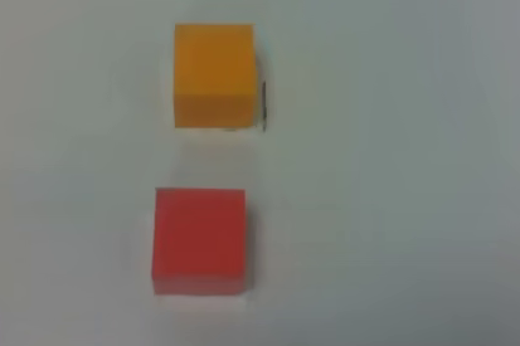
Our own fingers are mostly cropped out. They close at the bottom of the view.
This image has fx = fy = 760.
[INFO] the orange block at (213, 74) lateral displacement from the jaws: 1 inch left
[INFO] sideways move to the red block at (200, 240): 1 inch left
[INFO] the red block at (200, 240) ahead of fingertips along the approach axis: 7 inches
[INFO] forward reach from the jaw tips to the orange block at (213, 74): 10 inches
